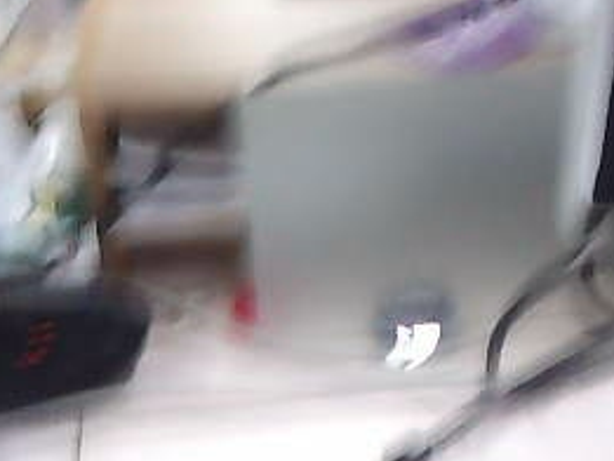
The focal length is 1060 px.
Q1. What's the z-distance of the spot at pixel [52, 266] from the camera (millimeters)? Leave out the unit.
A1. 585

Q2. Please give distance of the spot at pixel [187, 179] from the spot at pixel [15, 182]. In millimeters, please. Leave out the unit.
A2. 104

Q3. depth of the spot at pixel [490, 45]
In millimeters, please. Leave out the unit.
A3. 539

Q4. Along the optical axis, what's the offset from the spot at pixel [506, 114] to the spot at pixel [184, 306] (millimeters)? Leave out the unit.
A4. 97

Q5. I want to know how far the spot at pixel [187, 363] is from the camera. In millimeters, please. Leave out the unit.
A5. 584

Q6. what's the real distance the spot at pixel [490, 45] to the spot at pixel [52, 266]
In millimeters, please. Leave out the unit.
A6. 258

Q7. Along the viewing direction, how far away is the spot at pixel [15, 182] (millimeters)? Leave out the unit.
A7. 621

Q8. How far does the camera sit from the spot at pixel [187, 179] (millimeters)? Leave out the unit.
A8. 598

